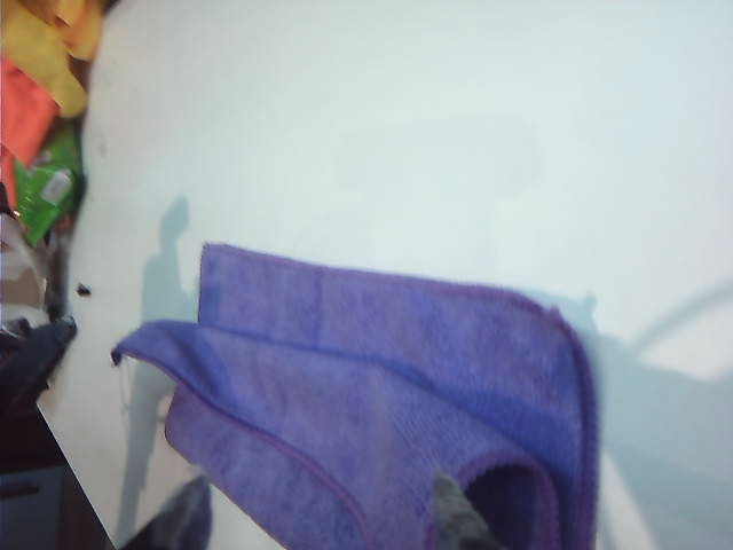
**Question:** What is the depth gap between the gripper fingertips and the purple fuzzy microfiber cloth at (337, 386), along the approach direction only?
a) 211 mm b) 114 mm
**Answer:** b)

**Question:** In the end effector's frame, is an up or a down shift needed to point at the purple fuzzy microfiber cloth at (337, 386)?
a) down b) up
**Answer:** a)

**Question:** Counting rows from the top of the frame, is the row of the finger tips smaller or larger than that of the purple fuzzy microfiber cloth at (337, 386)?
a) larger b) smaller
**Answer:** a)

